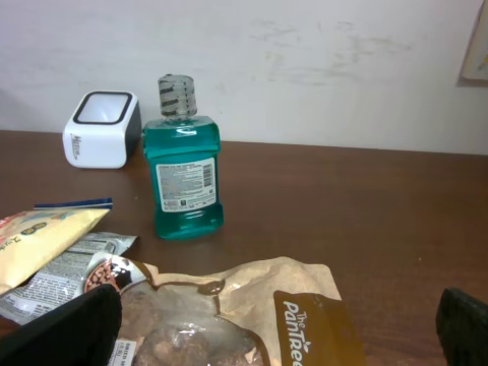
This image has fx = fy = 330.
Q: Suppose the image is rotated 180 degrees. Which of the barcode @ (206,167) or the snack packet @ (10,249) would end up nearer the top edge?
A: the snack packet
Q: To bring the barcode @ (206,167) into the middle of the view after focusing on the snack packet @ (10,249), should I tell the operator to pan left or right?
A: right
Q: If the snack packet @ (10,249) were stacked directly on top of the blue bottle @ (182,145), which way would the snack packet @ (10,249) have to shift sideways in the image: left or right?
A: right
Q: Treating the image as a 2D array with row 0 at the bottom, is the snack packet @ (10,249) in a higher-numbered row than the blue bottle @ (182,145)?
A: no
